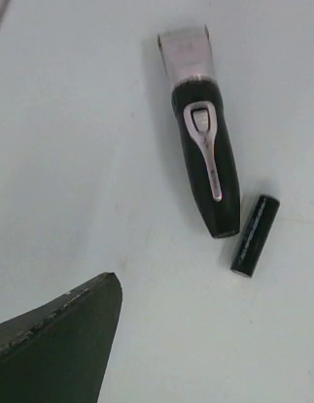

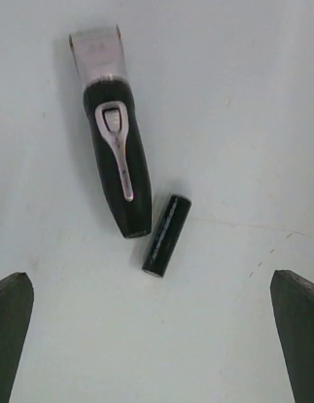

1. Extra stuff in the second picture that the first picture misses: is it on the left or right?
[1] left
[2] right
2
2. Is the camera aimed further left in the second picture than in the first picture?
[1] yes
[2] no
2
